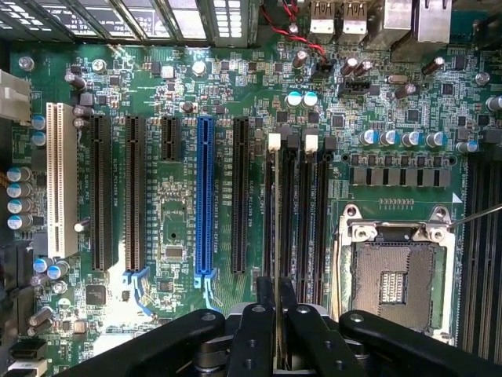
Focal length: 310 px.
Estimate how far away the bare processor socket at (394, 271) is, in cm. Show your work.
Physical span ≈ 7.4 cm
Edges: (336, 269), (453, 274)
Apparent span = √((453 − 336)² + (274 − 269)²) = 117 px
Depth = focal length × physical span / apparent span = 310 × 7.4 / 117 = 19.6 cm
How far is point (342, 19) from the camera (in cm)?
16.7
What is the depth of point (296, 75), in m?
0.182
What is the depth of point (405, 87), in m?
0.174
